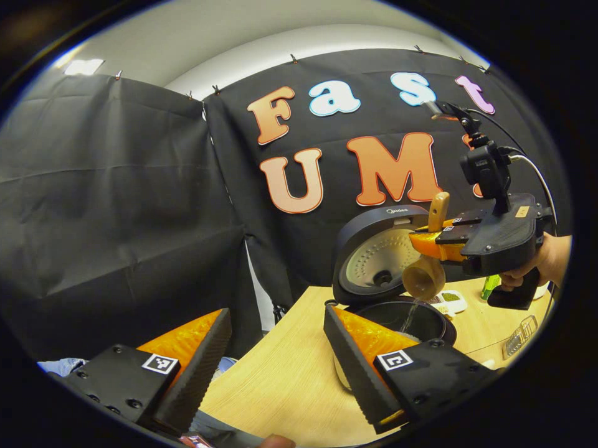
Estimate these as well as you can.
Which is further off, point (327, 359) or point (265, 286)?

Point (265, 286)

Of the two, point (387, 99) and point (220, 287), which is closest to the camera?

Point (387, 99)

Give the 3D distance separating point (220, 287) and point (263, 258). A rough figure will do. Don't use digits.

Thirteen inches

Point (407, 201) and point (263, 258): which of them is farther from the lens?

Point (263, 258)

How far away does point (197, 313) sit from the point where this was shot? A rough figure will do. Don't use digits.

Twenty-eight inches

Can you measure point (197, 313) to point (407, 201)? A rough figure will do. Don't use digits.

Forty-one inches

